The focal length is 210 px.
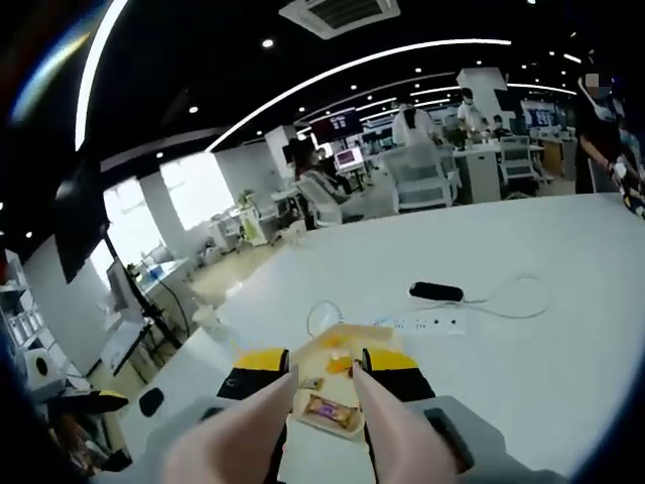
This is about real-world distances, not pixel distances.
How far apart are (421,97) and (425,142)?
16.209 ft

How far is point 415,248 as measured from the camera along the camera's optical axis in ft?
1.923

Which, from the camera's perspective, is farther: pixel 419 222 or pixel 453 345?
pixel 419 222

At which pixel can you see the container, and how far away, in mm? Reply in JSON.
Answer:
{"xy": [340, 390], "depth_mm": 283}

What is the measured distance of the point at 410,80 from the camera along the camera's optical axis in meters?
3.649

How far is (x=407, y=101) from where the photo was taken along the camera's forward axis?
5.375 feet

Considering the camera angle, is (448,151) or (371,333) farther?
(448,151)

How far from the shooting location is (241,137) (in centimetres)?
494.6

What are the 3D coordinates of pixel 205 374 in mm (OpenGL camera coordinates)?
(-293, -302, -392)

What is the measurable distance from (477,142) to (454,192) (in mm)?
1838

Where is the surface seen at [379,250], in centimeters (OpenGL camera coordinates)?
(16.8, -0.1, -65.7)

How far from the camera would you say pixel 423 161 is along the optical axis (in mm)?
1385

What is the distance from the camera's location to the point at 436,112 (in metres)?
4.257

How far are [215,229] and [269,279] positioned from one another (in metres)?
4.059

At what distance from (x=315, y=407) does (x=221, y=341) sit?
1.221ft

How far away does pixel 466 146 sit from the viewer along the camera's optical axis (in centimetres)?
211.9

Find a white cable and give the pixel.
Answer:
[503,304]

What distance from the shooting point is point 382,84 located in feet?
12.924

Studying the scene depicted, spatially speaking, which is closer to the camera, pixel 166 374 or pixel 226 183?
pixel 166 374
